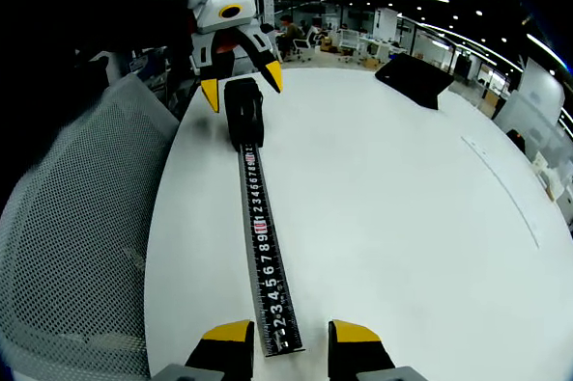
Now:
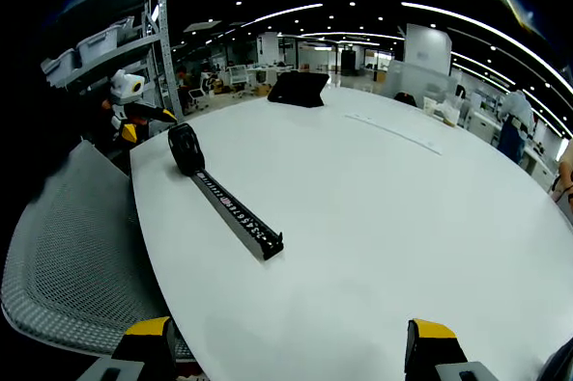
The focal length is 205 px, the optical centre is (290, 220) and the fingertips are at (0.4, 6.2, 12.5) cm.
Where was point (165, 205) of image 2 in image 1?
[193, 190]
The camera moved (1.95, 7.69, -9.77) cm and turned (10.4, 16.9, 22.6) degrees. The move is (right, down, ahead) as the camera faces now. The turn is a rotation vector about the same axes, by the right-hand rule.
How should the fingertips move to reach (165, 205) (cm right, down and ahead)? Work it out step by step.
In image 1: (193, 190)
Lens distortion: large, but it has little effect on this depth
Corrected for the turn = (193, 190) rotated by (-10.4, -16.9, -22.6) degrees = (107, 287)
Parallax in y = 287 - 205 = 82 px
Pixels from centre = 287 - 220 = 67 px
Depth = (focal length * move down - pixels from centre * move ahead) / parallax = (205 * 7.69 - 67 * (-9.77)) / 82 = (1576.45 - (-654.59)) / 82 = 2231.04 / 82 = 27.2 cm
Right of the camera ≈ -19.1 cm
Down from the camera ≈ -2.2 cm
From the fingertips = (right, down, depth) - fingertips = (-19.1, -2.2, 27.2) - (0.4, 6.2, 12.5) = (-19.5, -8.4, 14.7) cm
If I closed now, would that point be between the fingertips? no
